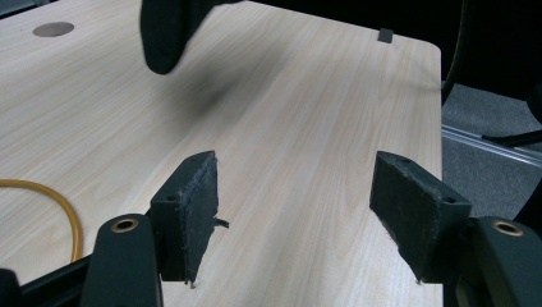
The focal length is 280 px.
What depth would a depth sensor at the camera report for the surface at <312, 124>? about 284 millimetres
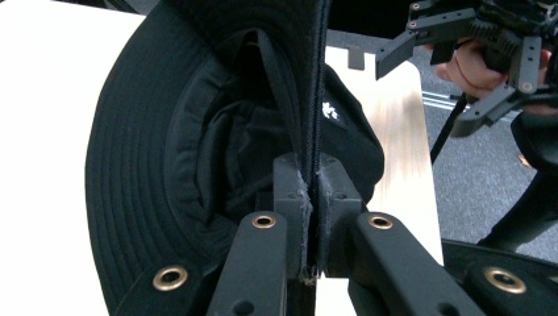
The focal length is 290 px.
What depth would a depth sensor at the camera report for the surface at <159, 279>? about 55 millimetres
